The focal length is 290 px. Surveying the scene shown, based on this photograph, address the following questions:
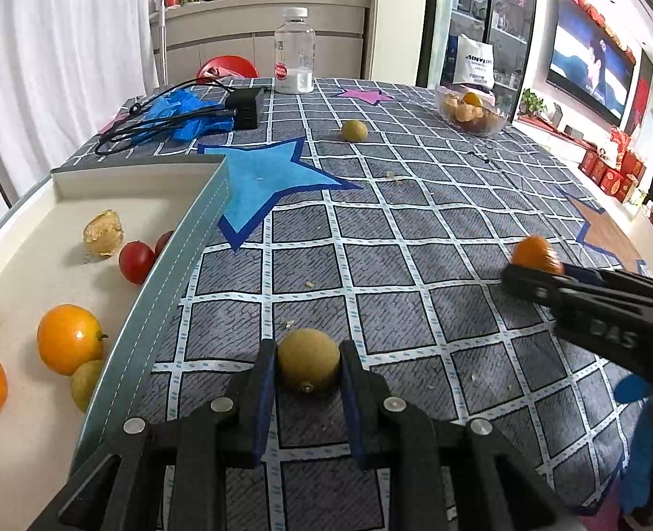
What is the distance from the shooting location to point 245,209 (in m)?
0.198

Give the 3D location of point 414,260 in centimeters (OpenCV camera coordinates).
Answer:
(5.5, -0.3, 17.5)

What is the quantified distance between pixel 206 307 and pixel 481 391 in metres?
0.144

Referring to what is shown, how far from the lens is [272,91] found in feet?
1.477

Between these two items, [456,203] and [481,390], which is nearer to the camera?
[481,390]

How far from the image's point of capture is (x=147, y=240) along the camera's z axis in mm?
165

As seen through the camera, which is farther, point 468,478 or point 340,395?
point 340,395

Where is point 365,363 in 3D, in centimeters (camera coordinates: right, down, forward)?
(1.8, 4.4, 12.6)

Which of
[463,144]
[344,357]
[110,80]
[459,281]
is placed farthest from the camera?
[110,80]

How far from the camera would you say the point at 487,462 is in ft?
0.164

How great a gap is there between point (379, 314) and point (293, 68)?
1.441 ft

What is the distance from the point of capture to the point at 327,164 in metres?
0.249

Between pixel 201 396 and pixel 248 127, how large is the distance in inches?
11.56

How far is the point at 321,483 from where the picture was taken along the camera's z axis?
8.8 centimetres

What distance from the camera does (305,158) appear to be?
0.833 ft

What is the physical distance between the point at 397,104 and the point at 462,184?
0.269 metres

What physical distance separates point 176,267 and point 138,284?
2.8 centimetres

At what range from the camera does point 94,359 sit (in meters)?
0.093

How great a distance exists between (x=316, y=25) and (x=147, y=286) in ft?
5.291

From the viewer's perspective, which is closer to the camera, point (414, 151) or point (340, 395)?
point (340, 395)

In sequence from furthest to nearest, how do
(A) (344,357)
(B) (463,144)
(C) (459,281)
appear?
(B) (463,144)
(C) (459,281)
(A) (344,357)

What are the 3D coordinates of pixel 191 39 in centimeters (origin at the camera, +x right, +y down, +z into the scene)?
(-65.1, -116.7, 103.1)

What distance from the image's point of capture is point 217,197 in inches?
6.93
